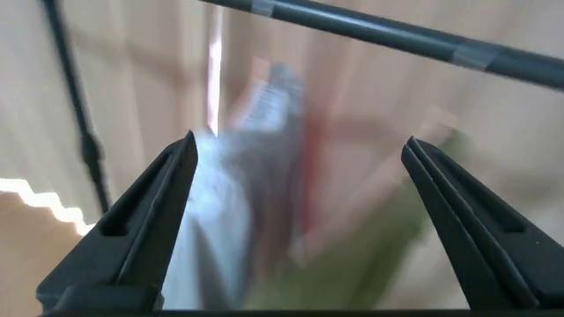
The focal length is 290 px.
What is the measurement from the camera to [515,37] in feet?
1.407

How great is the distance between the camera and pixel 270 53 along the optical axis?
0.573 m

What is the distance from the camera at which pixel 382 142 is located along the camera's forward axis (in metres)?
0.634

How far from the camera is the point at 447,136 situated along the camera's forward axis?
1.901 ft

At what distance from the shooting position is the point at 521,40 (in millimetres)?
429
